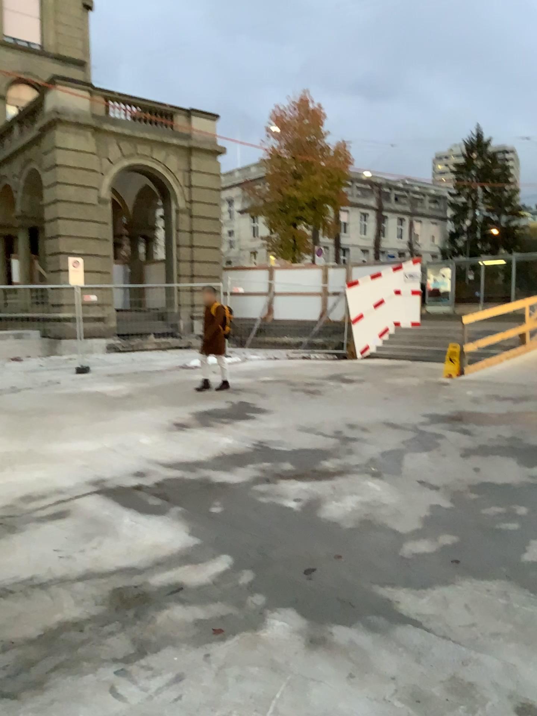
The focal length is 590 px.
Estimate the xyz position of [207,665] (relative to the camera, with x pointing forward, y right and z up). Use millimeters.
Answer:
(2467, -251, -1310)

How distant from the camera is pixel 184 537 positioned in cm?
381

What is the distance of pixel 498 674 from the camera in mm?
2346

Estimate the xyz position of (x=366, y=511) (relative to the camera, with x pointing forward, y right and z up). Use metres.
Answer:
(4.17, 0.69, -1.13)

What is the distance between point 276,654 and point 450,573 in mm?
1158

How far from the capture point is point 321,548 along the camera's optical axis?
3.57 metres

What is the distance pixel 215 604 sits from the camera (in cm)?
294

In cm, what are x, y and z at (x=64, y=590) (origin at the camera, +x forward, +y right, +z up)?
(314, -107, -127)

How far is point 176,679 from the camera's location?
7.84ft

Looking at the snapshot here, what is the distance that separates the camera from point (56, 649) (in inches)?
103

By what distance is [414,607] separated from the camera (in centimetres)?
285

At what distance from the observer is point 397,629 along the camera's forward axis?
2672 millimetres

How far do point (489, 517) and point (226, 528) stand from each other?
5.78 ft

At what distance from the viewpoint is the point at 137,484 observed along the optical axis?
16.2ft
